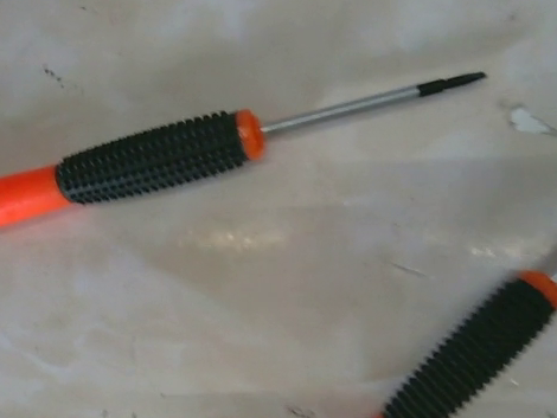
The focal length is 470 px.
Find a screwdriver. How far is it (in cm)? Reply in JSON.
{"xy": [479, 349], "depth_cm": 9.7}
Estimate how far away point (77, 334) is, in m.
0.116
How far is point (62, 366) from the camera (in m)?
0.117
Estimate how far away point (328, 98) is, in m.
0.107
